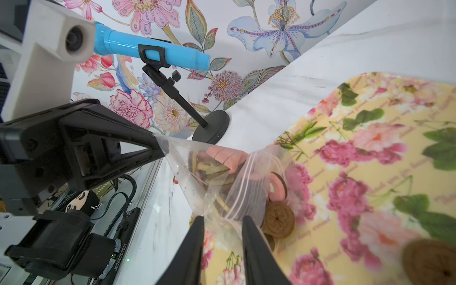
### How far vertically does the blue microphone sit from the gripper's forward line, in the gripper's own frame (centimetres)? A rough figure will do. Say it as you would aloud.
Ten centimetres up

### Please estimate the fingertips' distance from the yellow floral tray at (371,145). In centimetres, please. A rough figure will do. Say it as you would aloud.
Fifteen centimetres

### Along the approach vector, what's the offset from the TCP to the blue microphone (centimetres)? A rough figure will do. Say it as you would aloud.
Twenty-four centimetres

### Is the tool tip left of the blue microphone?
No

